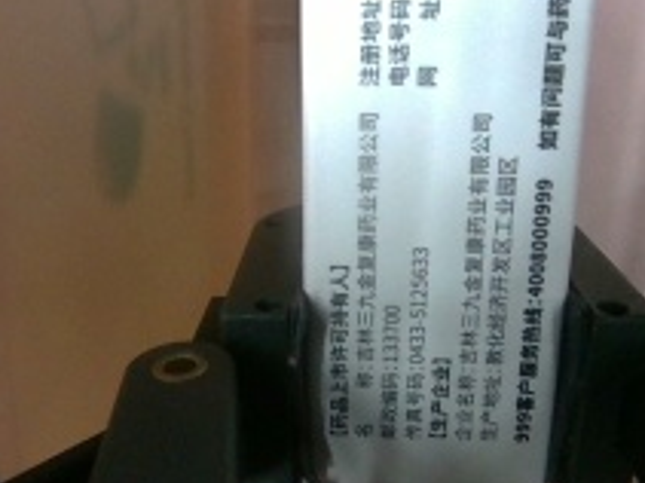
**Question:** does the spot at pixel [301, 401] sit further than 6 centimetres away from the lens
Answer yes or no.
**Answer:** yes

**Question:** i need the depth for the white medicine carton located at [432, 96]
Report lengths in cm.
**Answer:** Roughly 7.2 centimetres from the viewpoint.

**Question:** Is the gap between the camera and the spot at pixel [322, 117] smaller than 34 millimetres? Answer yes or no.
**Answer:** no

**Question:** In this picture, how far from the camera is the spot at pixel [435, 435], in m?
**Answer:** It's 0.082 metres away.

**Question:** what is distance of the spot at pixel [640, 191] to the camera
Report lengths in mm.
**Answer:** Maybe 153 millimetres.

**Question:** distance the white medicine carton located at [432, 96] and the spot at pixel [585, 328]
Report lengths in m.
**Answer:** Around 0.032 metres, point to point.

